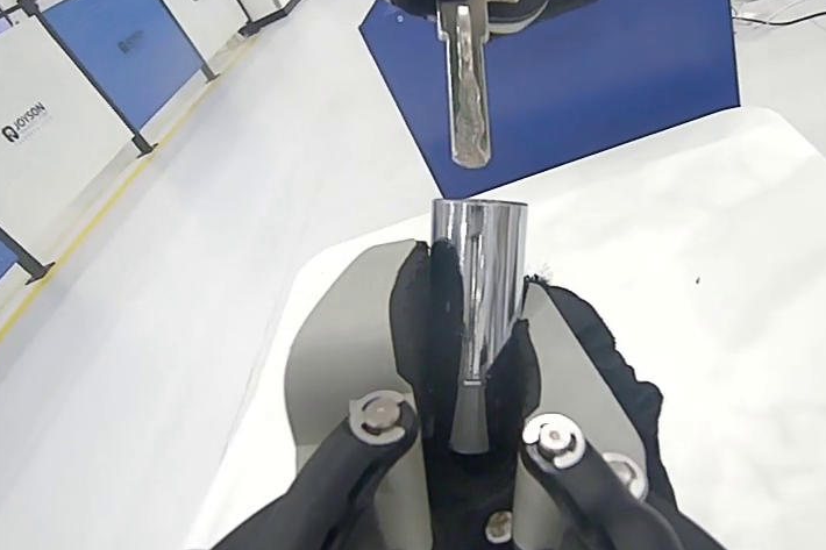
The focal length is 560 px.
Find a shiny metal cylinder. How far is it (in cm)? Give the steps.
Position in the image: (484, 237)
Endpoints: (479, 200), (479, 452)
Size in pixels = 452 - 200 = 252 px
Physical size ≈ 4.6 cm
Depth = focal length · physical size / size in pixels = 560 · 4.6 / 252 = 10.2 cm
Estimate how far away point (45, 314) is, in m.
2.623
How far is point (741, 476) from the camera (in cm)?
33.8
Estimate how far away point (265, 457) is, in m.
0.470
